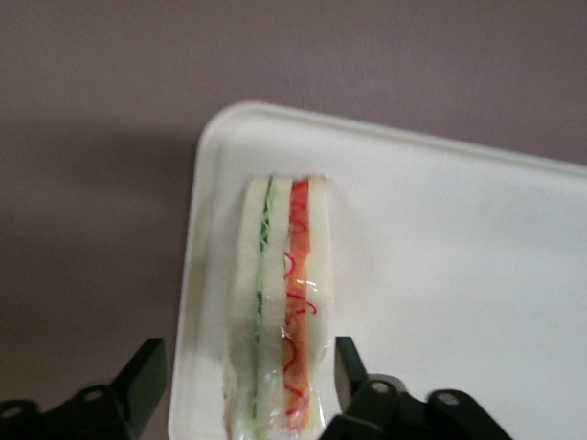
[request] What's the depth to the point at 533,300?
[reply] It's roughly 27 cm from the lens.
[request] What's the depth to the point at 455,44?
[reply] It's roughly 23 cm from the lens.
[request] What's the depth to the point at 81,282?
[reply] It's roughly 25 cm from the lens.
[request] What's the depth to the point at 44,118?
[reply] It's roughly 23 cm from the lens.
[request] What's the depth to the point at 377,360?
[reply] It's roughly 27 cm from the lens.
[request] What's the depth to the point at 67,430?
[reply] It's roughly 9 cm from the lens.
